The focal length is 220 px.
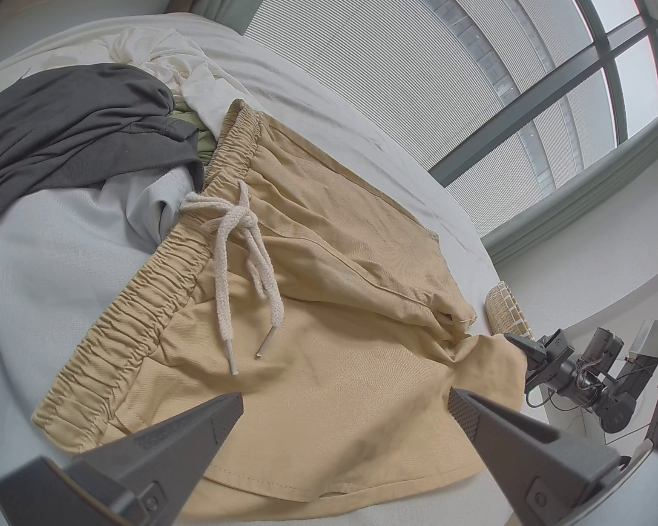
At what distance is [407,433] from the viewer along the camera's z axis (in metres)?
0.167

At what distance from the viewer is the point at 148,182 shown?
4.70 inches

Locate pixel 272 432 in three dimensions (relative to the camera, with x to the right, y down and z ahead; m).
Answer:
(-0.037, 0.104, 0.112)

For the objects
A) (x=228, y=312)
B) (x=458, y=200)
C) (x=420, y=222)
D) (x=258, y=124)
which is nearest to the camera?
(x=228, y=312)

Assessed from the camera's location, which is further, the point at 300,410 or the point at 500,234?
the point at 500,234

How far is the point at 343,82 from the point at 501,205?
1.355 m

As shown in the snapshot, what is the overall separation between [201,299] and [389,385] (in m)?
0.172

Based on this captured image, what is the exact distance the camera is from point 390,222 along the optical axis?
14.66 inches

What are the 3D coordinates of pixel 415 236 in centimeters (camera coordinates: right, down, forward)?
(16.7, -5.3, 41.1)

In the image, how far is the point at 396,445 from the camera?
0.499 ft

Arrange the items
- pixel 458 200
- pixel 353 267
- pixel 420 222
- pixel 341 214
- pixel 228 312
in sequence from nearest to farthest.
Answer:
pixel 228 312
pixel 353 267
pixel 341 214
pixel 420 222
pixel 458 200

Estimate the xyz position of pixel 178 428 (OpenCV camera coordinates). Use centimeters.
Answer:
(-4.7, 4.9, 4.8)

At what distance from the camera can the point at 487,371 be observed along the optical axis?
23.8 cm

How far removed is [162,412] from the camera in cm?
7.9

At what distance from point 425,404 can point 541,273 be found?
6.530 ft

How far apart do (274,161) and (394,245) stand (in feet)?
0.713

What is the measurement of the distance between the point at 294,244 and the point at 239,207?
0.160 feet

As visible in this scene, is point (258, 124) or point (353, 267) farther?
point (258, 124)

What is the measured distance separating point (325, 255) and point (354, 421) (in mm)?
135

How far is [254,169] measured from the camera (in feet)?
0.590

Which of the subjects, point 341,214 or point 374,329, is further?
point 341,214

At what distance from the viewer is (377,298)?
0.187 meters

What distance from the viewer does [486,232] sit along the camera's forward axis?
1.546 m
